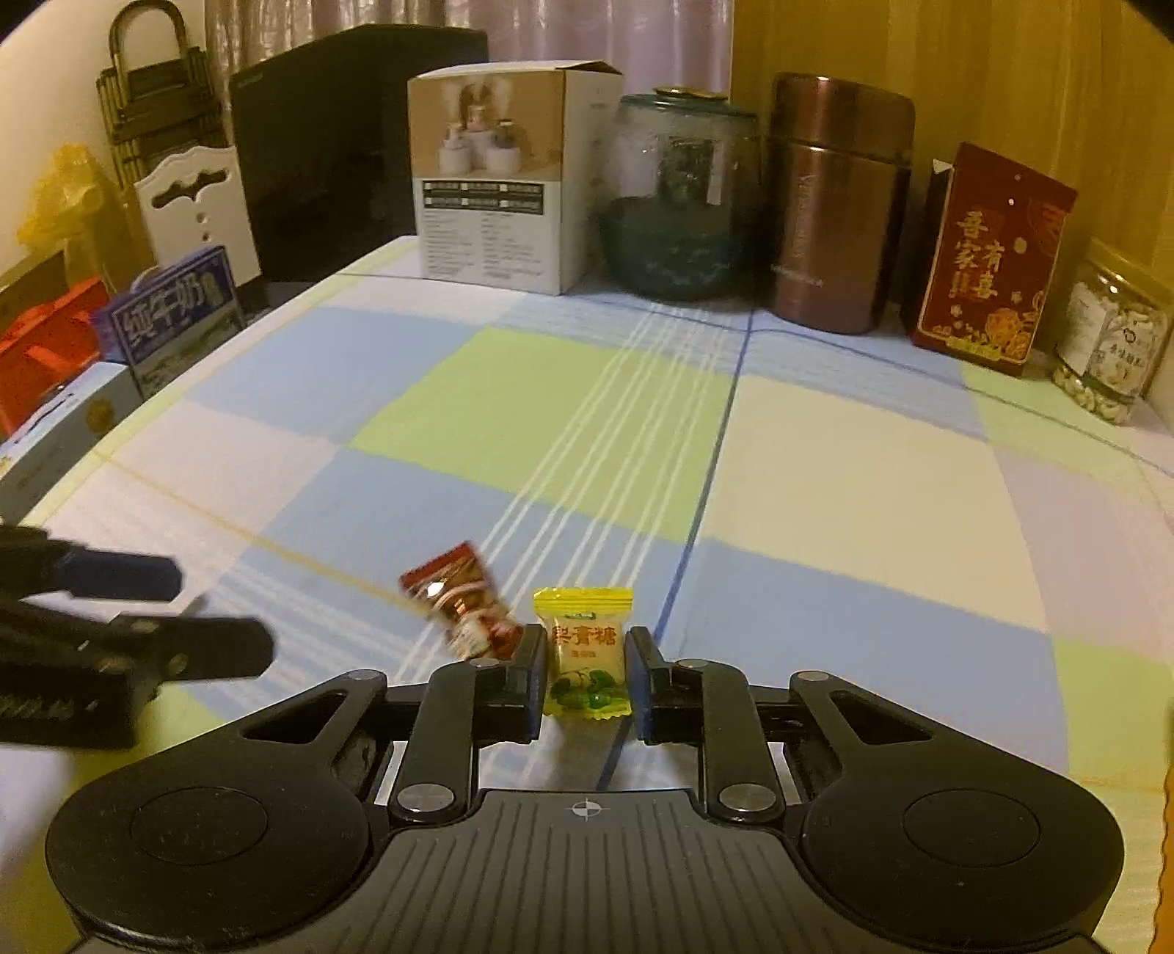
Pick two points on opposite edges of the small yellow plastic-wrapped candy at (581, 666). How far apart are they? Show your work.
Real size ≈ 3.5 cm
Opposite edges: (581, 716), (583, 587)
Size in pixels = √((583 - 581)² + (716 - 587)²) = 129 px
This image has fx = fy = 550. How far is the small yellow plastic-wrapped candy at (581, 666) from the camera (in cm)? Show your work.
Depth = focal length × real size / size in pixels = 550 × 3.5 / 129 = 14.9 cm
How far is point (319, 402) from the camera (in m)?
0.298
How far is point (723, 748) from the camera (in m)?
0.068
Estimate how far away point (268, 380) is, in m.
0.323
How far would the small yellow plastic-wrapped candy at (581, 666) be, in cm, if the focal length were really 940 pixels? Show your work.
Depth = focal length × real size / size in pixels = 940 × 3.5 / 129 = 25.5 cm
